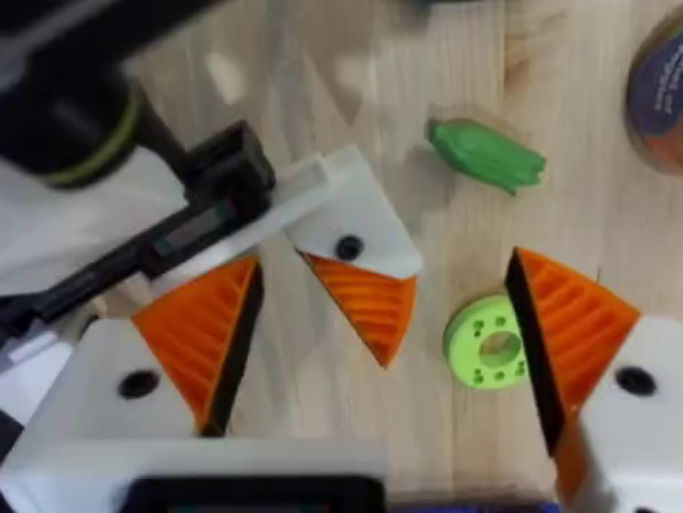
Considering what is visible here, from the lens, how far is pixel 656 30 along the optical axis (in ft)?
1.180

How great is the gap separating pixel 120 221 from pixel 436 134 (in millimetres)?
245

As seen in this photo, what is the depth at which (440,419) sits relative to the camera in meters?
0.489

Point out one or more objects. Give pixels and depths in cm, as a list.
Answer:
- bucket (665, 86): 32.8 cm
- green disc (490, 342): 45.7 cm
- green vegetable (484, 154): 35.0 cm

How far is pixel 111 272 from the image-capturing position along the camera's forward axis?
182 mm

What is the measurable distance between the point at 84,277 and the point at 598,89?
36.2 centimetres

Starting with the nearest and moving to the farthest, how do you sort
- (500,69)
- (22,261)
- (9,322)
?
(22,261), (9,322), (500,69)

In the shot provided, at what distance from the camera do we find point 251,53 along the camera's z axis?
0.337 meters

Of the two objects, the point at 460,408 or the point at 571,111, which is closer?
the point at 571,111

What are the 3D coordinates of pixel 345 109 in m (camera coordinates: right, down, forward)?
(0.003, -0.102, 0.359)

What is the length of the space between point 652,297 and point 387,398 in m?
0.259

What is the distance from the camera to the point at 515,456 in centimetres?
52.4

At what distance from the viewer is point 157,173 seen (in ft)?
0.529

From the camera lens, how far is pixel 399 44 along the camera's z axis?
0.345 meters

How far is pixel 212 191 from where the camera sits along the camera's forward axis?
17.4cm

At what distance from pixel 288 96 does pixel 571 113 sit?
20.9 cm

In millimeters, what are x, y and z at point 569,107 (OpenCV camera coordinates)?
(170, -111, 377)
